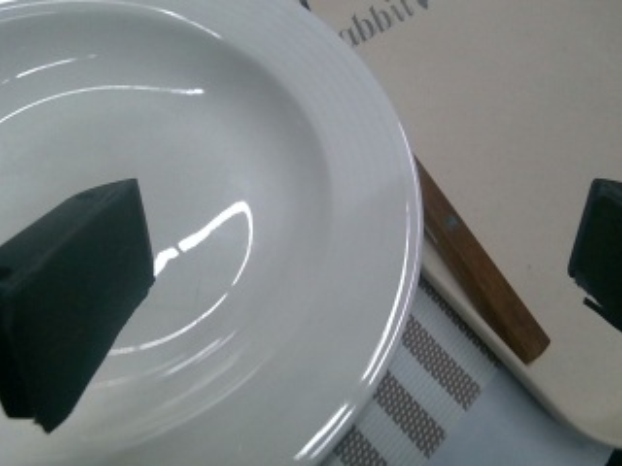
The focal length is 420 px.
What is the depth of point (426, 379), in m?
0.160
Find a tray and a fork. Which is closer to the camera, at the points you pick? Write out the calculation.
Tray: pixel (527, 117), depth ≈ 21.8 cm
Fork: pixel (481, 278), depth ≈ 16.6 cm
Depths: 16.6 < 21.8
Answer: fork
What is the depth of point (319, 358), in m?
0.126
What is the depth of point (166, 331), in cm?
14.2
